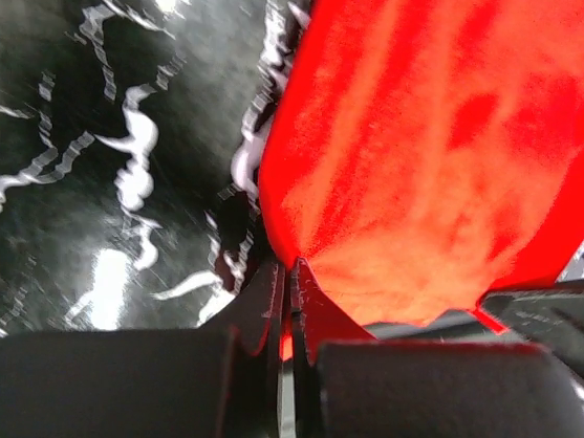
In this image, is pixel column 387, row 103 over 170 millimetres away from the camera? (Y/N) N.
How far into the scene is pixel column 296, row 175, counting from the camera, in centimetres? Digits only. 13.2
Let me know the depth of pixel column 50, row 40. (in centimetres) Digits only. 8.5
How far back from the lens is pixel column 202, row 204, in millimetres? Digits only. 127
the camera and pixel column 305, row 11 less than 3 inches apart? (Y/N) N.
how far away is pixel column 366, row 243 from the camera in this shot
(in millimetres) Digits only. 162
